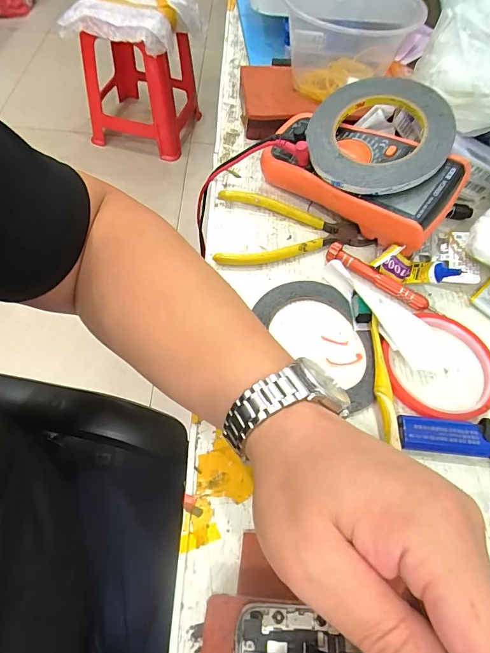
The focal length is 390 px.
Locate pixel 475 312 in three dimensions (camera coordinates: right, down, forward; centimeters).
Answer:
(20.3, -1.3, 34.7)

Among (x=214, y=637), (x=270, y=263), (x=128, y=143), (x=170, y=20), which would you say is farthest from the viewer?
(x=128, y=143)

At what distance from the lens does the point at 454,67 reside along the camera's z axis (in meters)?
0.341

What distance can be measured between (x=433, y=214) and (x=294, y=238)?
0.122m

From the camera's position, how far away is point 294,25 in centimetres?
50.7

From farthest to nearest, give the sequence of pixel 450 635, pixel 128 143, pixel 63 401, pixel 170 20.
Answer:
pixel 128 143
pixel 170 20
pixel 63 401
pixel 450 635

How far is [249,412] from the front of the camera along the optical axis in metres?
0.200

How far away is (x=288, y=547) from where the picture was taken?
0.489 ft

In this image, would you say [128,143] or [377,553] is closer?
[377,553]

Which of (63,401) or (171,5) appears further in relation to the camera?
(171,5)

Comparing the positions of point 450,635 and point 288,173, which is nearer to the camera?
point 450,635

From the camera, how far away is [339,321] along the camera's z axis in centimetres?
32.9

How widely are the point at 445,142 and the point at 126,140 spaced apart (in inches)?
64.52

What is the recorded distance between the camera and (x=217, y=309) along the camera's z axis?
0.247m

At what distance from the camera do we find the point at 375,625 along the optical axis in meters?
0.135

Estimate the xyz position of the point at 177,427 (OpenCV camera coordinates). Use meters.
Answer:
(-0.072, 0.108, 0.420)

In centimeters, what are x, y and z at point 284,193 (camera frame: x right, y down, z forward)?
(4.0, -13.7, 40.4)

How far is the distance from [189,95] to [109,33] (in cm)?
50.5

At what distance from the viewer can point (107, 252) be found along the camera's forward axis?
0.927 ft

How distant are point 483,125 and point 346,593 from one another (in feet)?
1.330

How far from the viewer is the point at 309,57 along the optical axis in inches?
20.11

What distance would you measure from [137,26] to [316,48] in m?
1.036

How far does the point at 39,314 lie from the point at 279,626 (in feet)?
3.897
